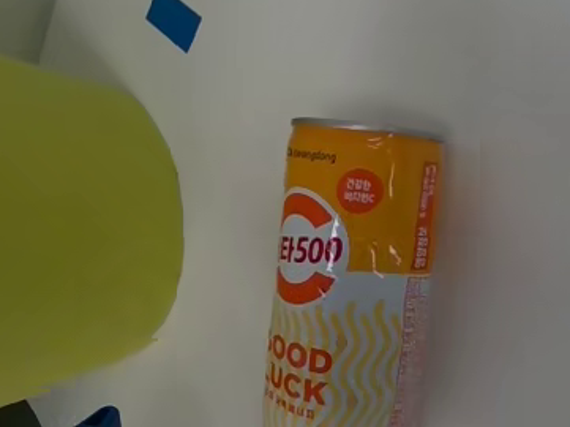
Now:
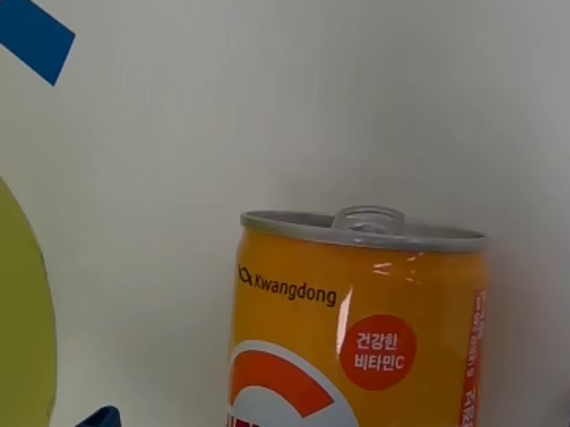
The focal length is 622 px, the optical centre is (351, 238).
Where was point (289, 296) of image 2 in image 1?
[311, 159]
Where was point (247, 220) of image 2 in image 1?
[293, 121]
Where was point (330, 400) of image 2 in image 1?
[331, 218]
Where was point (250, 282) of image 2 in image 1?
[291, 154]
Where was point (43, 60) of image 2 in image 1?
[180, 36]
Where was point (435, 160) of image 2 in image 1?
[426, 93]
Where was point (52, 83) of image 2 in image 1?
[186, 50]
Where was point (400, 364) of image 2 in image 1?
[372, 199]
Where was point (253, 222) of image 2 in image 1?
[296, 121]
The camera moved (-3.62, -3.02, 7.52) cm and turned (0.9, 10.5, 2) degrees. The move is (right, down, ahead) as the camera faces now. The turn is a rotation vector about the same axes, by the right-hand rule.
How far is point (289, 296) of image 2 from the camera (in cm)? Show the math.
Same point in image 1: (311, 159)
Lens distortion: small
Corrected for the turn = (311, 159) rotated by (-0.9, -10.5, -2) degrees = (191, 170)
Parallax in y = 170 - 296 = -126 px
Pixels from centre = 170 - 238 = -68 px
Depth = (focal length × move down - pixels from centre × move ahead) / parallax = (622 × (-3.02) - (-68) × 7.52) / (-126) = (-1878.44 - (-511.36)) / (-126) = -1367.08 / (-126) = 10.8 cm
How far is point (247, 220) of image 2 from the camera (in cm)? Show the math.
Same point in image 1: (293, 121)
Lens distortion: small
Corrected for the turn = (293, 121) rotated by (-0.9, -10.5, -2) degrees = (171, 131)
Parallax in y = 131 - 220 = -89 px
Pixels from centre = 131 - 238 = -107 px
Depth = (focal length × move down - pixels from centre × move ahead) / parallax = (622 × (-3.02) - (-107) × 7.52) / (-89) = (-1878.44 - (-804.64)) / (-89) = -1073.8 / (-89) = 12.1 cm
